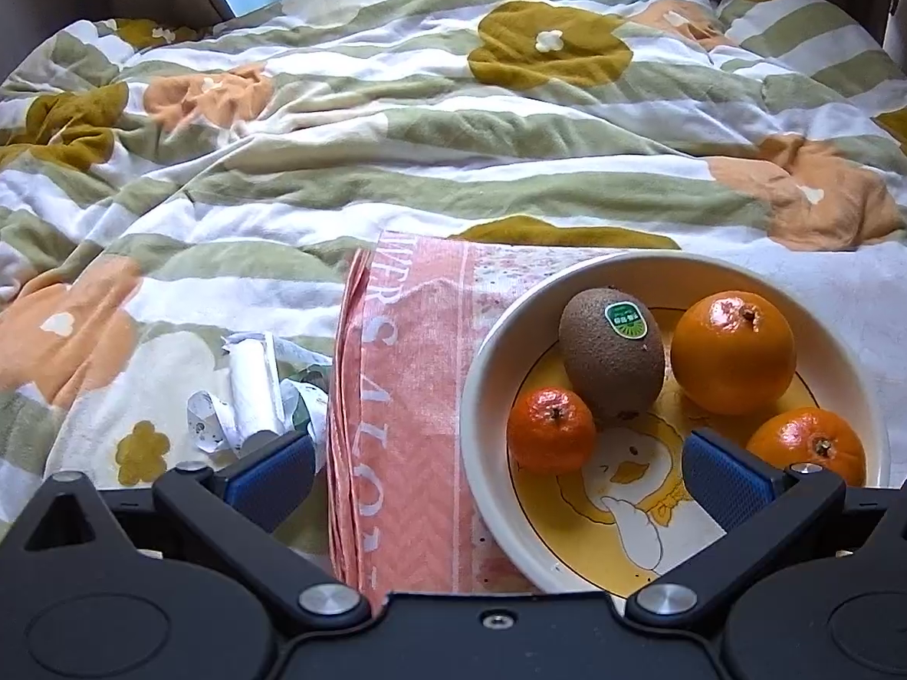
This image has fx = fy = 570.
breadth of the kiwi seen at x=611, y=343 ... 4.7 centimeters.
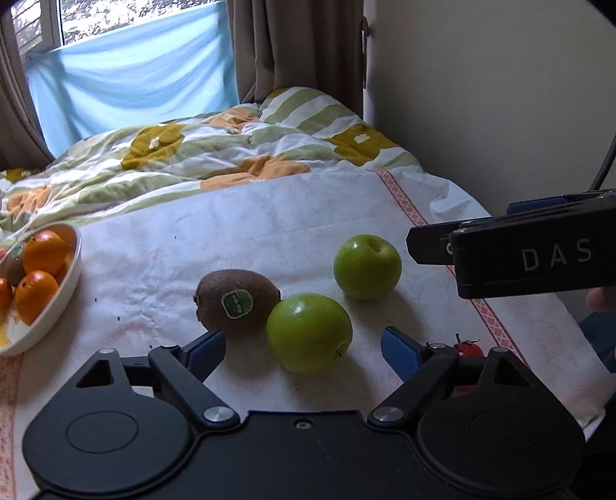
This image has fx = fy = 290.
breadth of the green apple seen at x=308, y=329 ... 5.4 centimeters.
